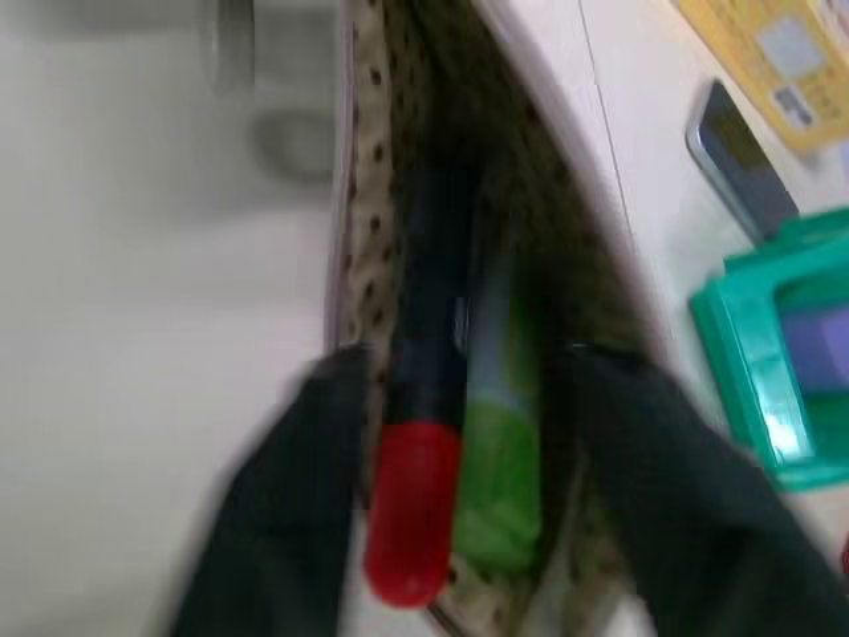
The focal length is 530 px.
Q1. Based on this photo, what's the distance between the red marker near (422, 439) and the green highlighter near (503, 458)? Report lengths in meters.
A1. I get 0.017 m.

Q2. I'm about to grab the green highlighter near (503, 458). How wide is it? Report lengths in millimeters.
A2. Close to 16 mm.

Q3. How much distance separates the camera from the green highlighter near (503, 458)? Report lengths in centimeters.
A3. I'd say 10.7 cm.

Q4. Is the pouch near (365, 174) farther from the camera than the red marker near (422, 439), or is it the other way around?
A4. Farther: the pouch

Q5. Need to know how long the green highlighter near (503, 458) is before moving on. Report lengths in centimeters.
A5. Roughly 6.7 cm.

